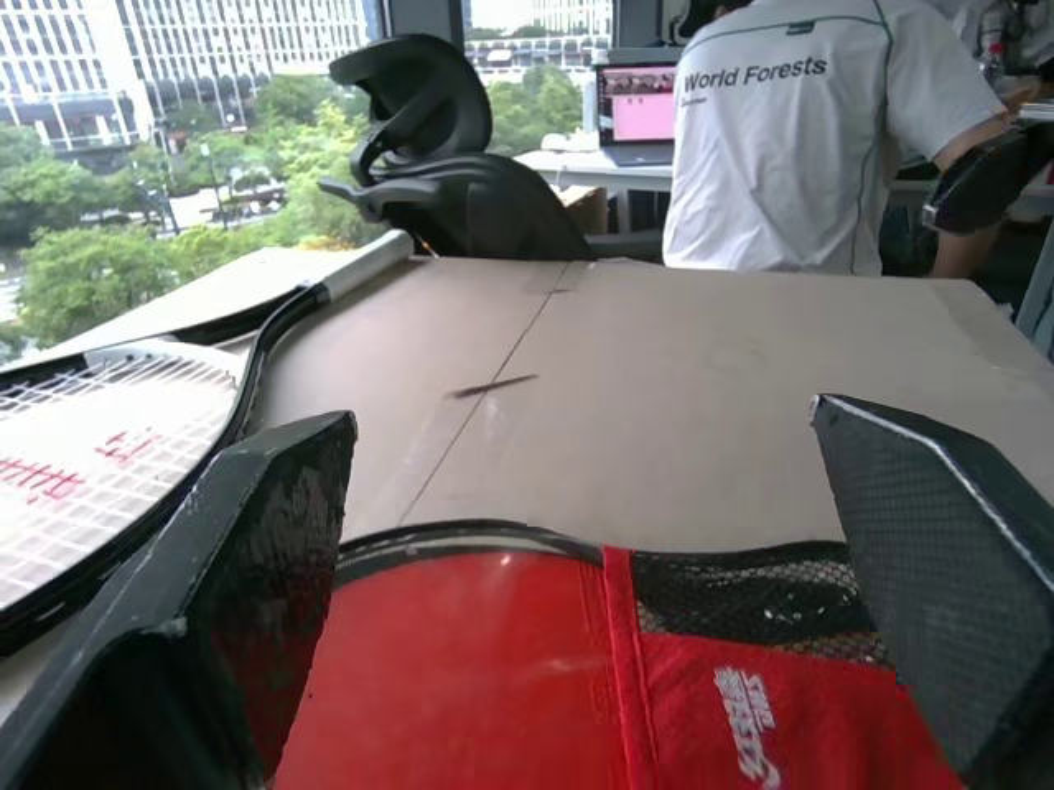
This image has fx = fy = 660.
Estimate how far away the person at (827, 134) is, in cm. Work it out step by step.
Real size ≈ 41.6 cm
Edge pixels: (675, 129), (986, 141)
Size in pixels = √((986 − 675)² + (141 − 129)²) = 311 px
Distance = focal length × real size / size in pixels = 660 × 41.6 / 311 = 88.3 cm
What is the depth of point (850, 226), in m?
0.93
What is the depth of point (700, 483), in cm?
33.7
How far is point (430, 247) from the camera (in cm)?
73.9
